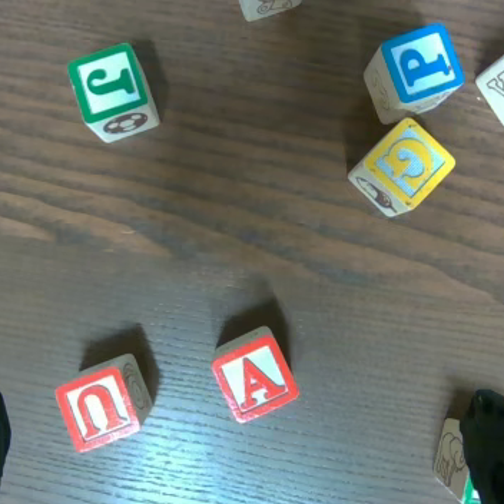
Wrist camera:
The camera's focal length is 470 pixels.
How wide does the wooden cube seen at (105, 400) measure, in cm?
roughly 3.7 cm
If I'm looking through this camera, how far away is the wooden cube seen at (105, 400), in cm?
roughly 19.9 cm
